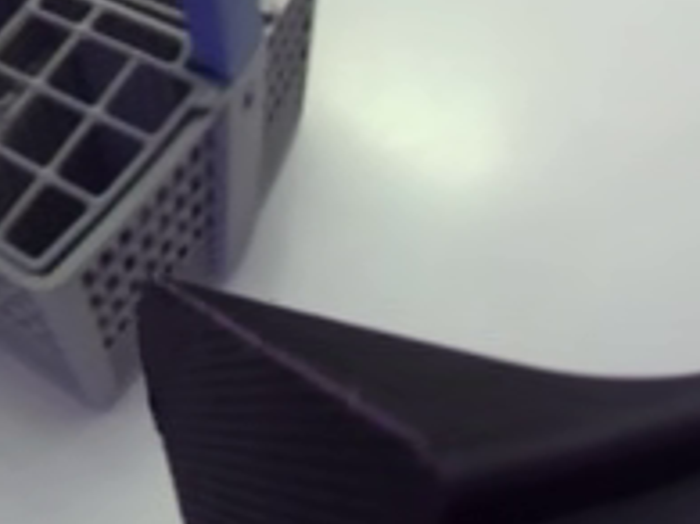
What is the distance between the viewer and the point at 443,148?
0.33 metres

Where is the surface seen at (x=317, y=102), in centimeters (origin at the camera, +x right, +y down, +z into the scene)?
(-1.3, -6.5, 33.3)

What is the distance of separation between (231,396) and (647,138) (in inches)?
12.22

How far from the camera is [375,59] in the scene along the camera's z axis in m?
0.35

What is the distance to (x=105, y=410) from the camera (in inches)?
10.50

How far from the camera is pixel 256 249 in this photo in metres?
0.30

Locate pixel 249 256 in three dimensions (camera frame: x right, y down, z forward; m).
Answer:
(-0.037, -0.002, 0.300)

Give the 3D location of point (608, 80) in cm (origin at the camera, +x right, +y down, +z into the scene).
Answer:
(12.3, -7.3, 35.8)

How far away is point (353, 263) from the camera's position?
305mm

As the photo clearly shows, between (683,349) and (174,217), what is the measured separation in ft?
0.70

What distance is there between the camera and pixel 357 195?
12.45 inches

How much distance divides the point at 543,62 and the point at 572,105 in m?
0.03

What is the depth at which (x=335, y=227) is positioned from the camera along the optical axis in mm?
310

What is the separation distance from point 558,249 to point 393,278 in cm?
6.9

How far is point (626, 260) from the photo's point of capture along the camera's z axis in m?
0.32

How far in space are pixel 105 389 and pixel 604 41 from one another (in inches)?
10.61

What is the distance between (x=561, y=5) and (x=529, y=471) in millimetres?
362

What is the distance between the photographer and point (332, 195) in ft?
1.03
